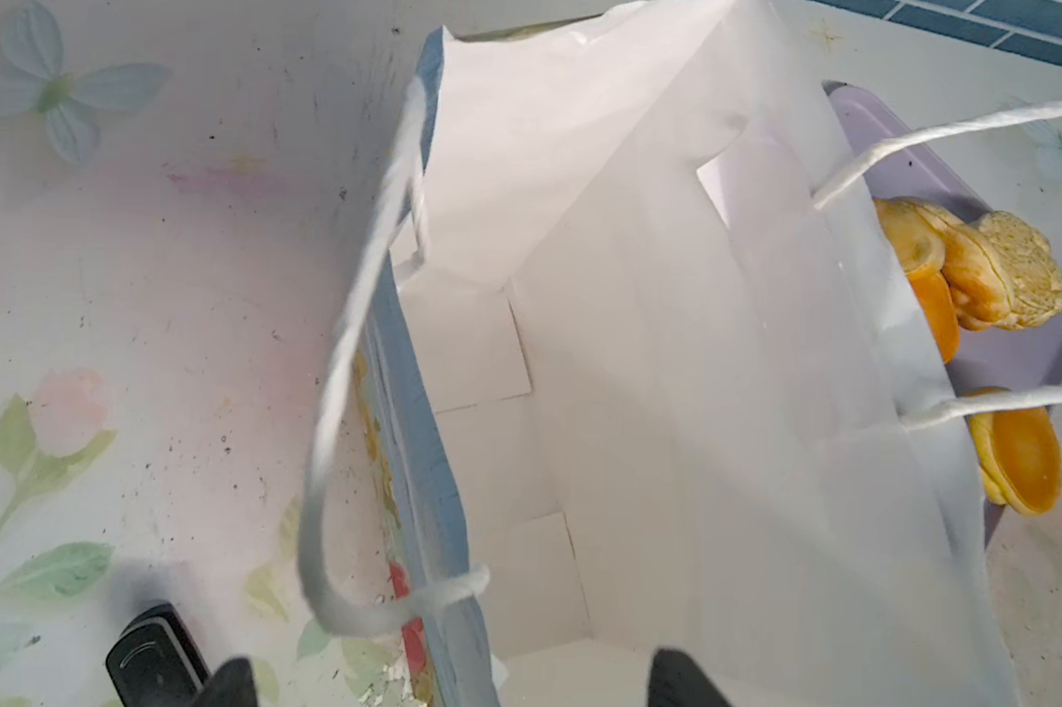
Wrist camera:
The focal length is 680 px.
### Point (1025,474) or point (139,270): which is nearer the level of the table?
Point (139,270).

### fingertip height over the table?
Approx. 0.317 m.

